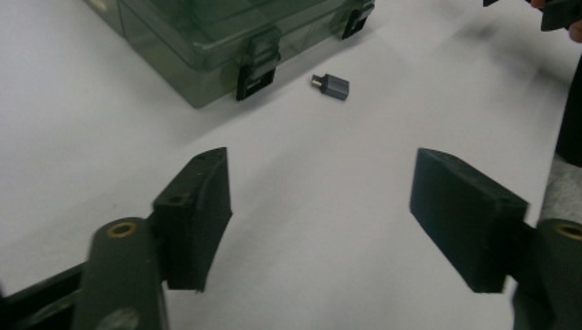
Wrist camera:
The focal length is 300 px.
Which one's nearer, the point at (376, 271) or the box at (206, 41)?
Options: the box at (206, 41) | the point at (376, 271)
the box at (206, 41)
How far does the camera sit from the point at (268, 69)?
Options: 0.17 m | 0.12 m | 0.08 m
0.17 m
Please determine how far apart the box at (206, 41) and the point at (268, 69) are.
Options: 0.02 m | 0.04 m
0.04 m
